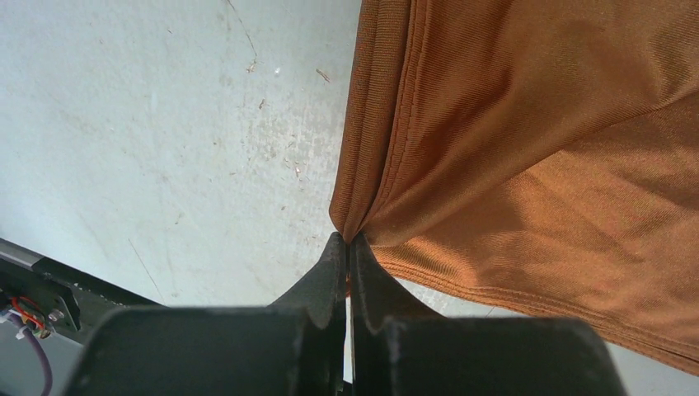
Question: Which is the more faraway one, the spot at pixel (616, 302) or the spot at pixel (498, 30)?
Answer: The spot at pixel (616, 302).

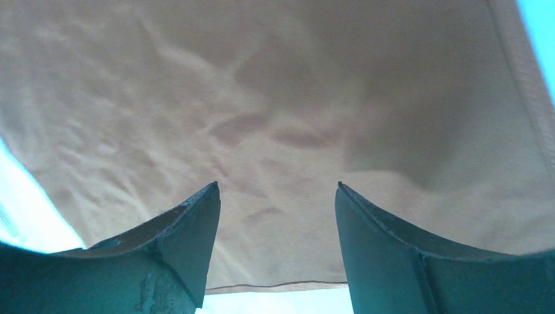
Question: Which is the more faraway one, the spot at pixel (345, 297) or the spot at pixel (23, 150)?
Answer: The spot at pixel (23, 150).

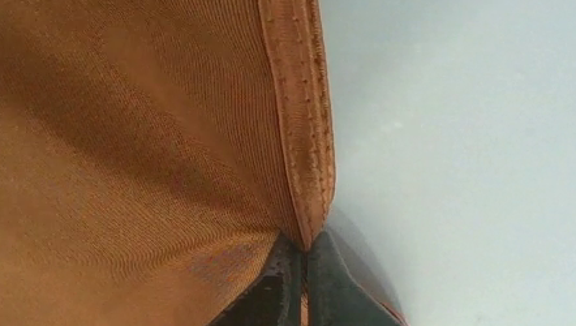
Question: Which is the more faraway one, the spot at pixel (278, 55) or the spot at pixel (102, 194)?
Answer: The spot at pixel (102, 194).

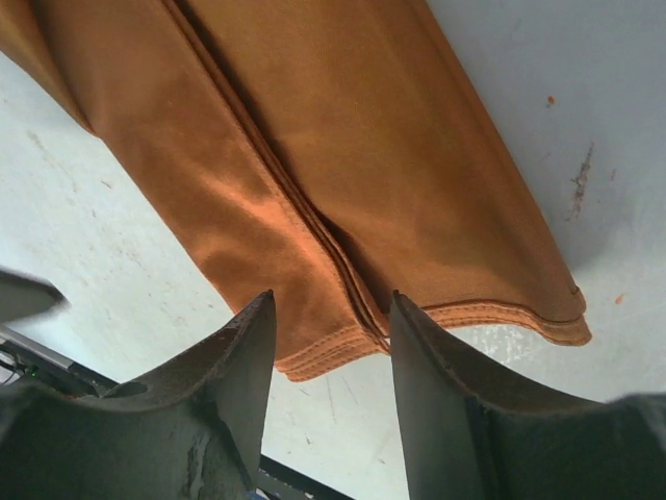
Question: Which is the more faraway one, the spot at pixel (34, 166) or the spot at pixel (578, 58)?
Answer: The spot at pixel (34, 166).

